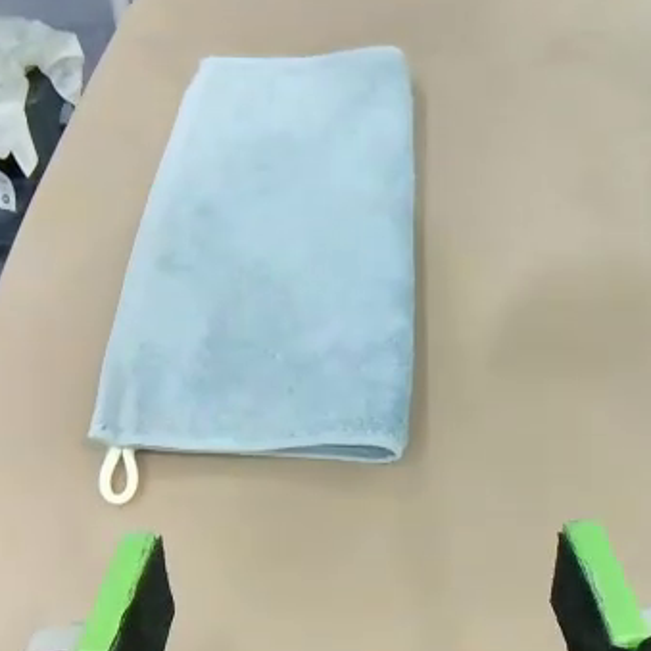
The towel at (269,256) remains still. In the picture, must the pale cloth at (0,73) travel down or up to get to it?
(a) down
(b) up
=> (a)
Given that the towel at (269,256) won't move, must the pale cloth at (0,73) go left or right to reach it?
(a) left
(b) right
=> (b)
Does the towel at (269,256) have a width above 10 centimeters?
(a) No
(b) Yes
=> (b)
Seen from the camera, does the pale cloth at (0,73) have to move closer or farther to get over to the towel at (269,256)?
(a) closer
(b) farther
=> (a)
